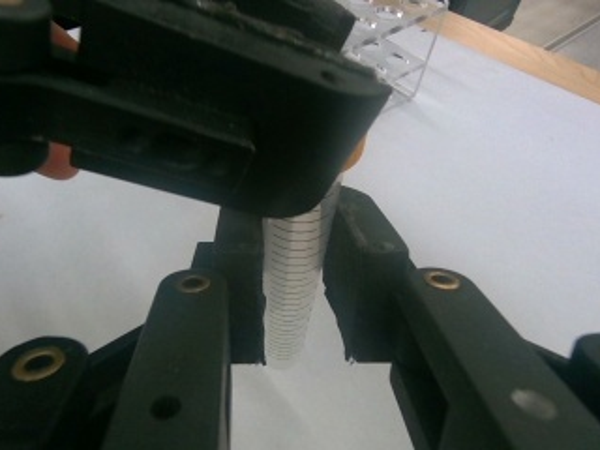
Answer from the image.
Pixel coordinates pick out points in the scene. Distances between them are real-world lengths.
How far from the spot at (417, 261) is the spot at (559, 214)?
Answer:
Approximately 101 millimetres.
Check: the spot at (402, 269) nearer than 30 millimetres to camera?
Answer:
no
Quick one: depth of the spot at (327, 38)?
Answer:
I'd estimate 80 millimetres.
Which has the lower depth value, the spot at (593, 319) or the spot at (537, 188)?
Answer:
The nearer one is the spot at (593, 319).
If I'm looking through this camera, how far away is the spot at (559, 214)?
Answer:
About 257 millimetres.
